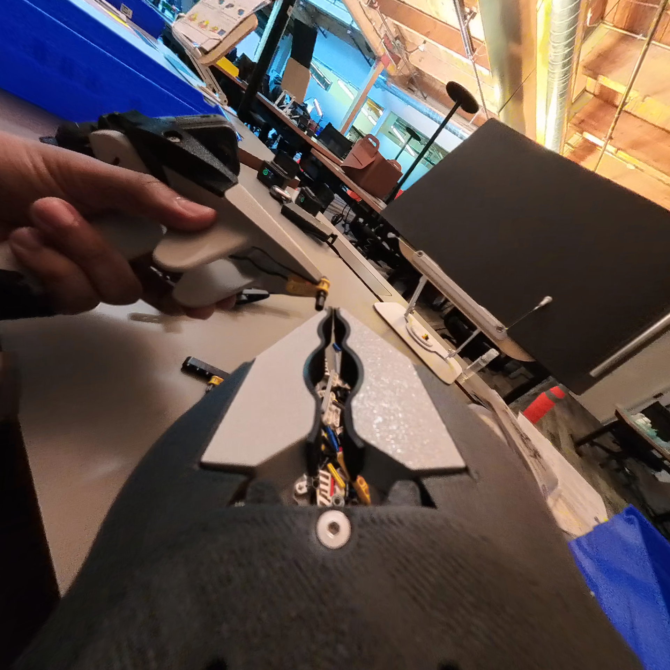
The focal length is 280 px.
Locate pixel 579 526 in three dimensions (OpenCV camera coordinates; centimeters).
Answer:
(38.1, 29.9, 43.9)

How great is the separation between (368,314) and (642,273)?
1.368 feet

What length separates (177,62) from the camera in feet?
3.979

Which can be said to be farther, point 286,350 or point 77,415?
point 77,415

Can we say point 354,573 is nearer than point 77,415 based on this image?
Yes

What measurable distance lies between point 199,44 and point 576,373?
1406mm

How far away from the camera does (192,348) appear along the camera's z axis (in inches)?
9.63

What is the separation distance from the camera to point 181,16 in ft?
3.372

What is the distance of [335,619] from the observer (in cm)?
4.0

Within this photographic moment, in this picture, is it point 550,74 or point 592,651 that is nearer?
point 592,651

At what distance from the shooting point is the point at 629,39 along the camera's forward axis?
3016mm

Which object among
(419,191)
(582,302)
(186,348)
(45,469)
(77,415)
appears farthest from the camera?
(419,191)

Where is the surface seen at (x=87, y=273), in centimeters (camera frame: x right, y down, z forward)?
(-12.0, -3.0, 13.7)

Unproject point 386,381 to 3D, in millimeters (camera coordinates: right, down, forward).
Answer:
(16, 14, 88)

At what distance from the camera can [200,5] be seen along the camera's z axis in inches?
40.12

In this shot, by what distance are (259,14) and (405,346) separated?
6.959 m

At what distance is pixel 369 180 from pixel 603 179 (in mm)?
2071

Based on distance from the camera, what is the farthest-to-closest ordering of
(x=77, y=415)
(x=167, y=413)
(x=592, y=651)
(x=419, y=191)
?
1. (x=419, y=191)
2. (x=167, y=413)
3. (x=77, y=415)
4. (x=592, y=651)

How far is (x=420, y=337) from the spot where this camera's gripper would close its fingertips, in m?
0.482

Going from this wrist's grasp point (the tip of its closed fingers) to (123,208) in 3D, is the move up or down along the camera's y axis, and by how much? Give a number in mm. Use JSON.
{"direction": "up", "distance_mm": 47}

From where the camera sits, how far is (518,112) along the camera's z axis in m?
4.143

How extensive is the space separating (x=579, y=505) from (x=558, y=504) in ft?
0.324

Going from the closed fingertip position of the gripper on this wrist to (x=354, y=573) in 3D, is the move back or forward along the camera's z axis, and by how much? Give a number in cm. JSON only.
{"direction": "back", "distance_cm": 10.8}

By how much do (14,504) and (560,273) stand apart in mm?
627

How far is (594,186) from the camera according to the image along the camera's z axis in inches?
18.28

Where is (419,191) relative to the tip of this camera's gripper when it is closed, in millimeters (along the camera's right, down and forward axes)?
(170, -274, 411)

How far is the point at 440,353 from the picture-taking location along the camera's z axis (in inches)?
24.38
